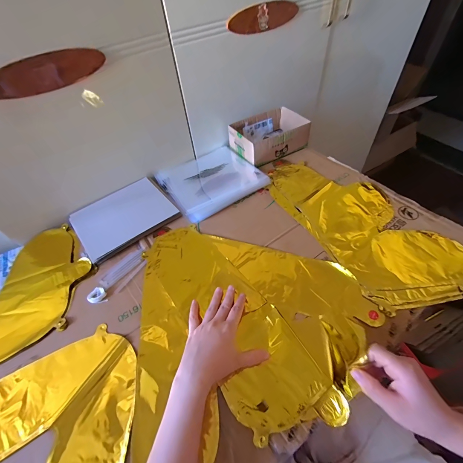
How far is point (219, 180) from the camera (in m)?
0.605
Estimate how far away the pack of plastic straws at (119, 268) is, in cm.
47.2
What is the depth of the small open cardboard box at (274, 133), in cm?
67.8
